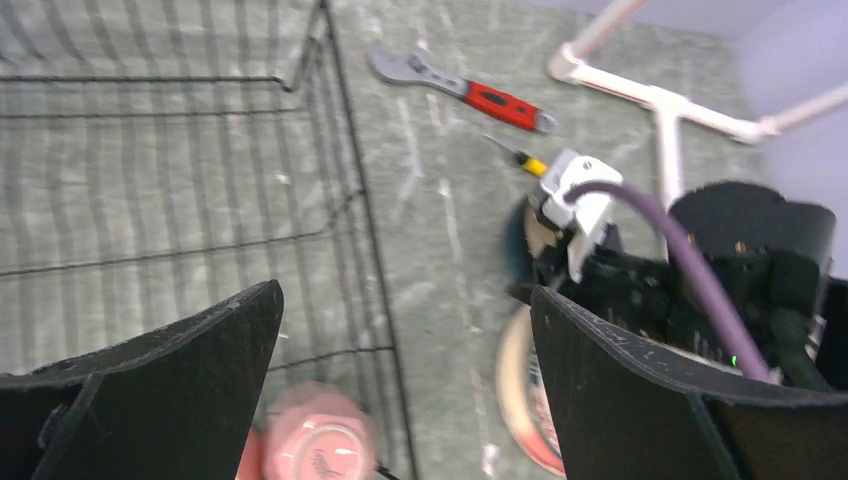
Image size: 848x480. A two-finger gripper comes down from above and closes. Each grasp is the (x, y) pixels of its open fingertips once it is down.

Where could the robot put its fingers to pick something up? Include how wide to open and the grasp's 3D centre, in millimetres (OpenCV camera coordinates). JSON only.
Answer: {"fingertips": [[460, 109], [465, 75]], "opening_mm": 51, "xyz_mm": [51, -190, 543]}

